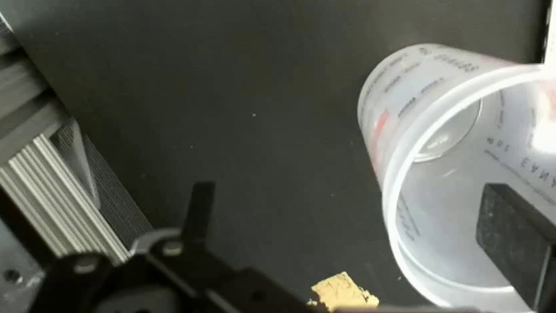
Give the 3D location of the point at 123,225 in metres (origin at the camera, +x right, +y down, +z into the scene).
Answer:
(-0.091, 0.041, 0.283)

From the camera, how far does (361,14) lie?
0.801 feet

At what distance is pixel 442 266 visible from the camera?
0.202m

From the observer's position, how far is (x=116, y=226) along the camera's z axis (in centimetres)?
28.3

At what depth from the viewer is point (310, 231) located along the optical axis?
0.295m

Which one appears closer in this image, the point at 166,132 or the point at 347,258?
the point at 166,132

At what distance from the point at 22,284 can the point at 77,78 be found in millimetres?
106

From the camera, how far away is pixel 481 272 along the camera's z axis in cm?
20.2

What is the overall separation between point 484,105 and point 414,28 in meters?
0.060

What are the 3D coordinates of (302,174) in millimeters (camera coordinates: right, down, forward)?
(14, 10, 279)

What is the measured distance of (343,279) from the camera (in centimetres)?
31.2

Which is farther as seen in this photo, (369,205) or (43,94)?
(369,205)

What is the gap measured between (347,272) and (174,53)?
0.170 metres

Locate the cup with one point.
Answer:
[427, 88]

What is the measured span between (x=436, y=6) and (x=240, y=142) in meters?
0.122

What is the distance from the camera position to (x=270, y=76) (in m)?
0.254

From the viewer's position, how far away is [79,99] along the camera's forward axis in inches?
9.88

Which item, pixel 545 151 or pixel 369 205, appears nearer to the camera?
pixel 545 151
